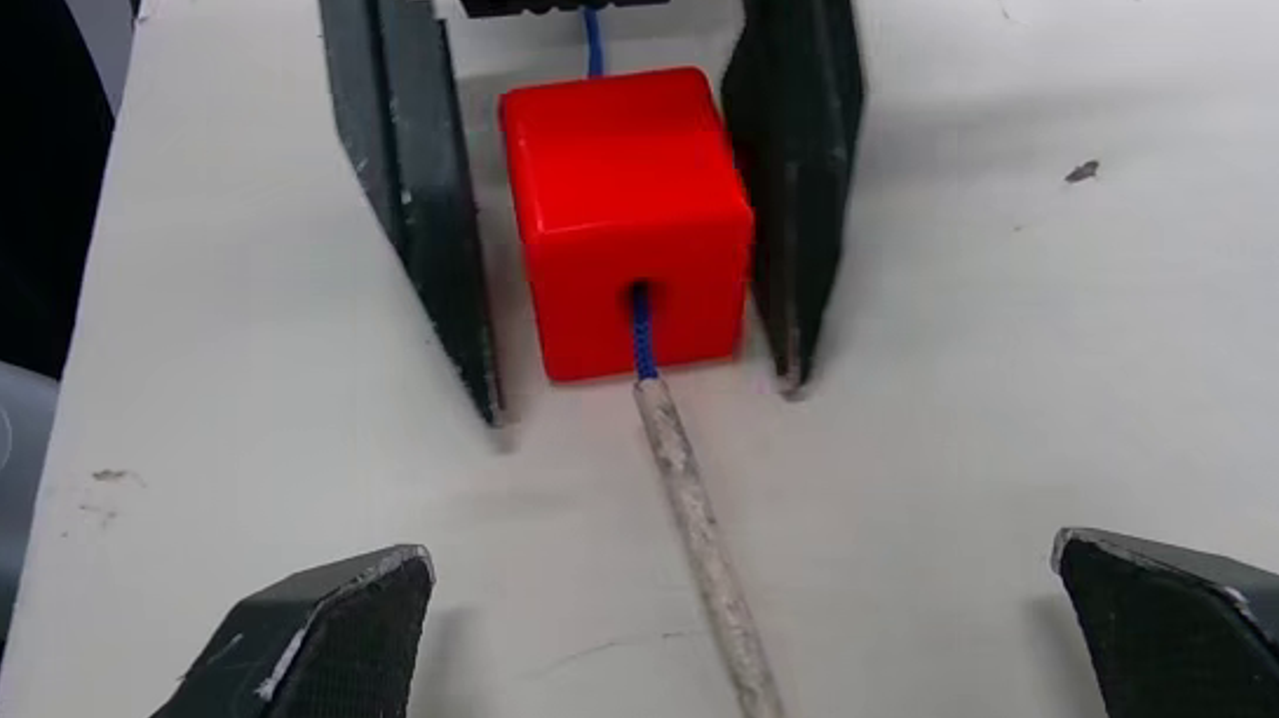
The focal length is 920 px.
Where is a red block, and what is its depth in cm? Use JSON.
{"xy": [627, 191], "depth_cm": 11.3}
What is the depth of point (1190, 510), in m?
0.12
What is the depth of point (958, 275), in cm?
14.3
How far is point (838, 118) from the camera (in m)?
0.12
